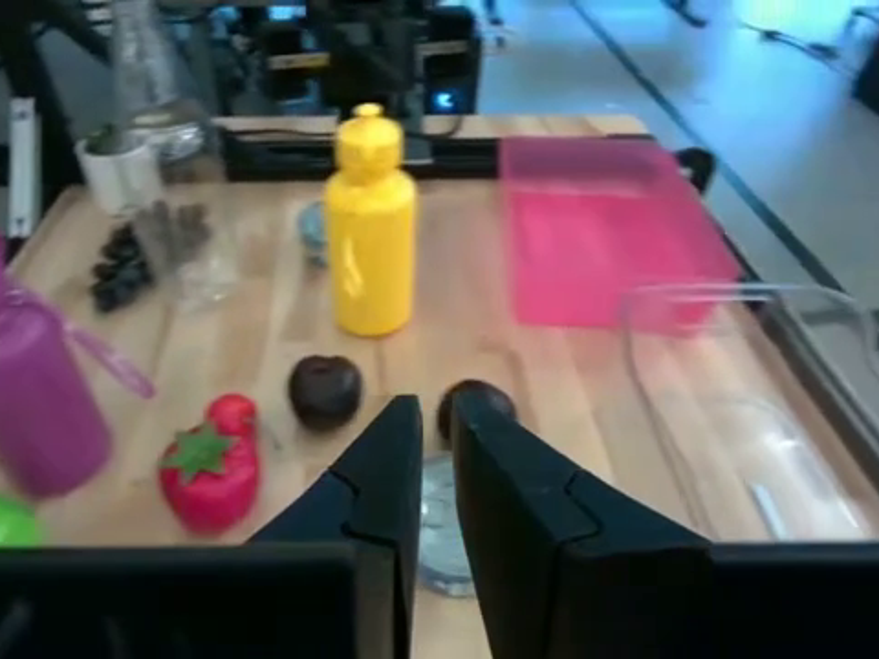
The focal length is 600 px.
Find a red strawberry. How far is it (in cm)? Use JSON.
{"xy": [207, 469], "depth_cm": 35.9}
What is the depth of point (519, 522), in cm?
6.8
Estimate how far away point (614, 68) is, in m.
3.456
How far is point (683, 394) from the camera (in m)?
0.483
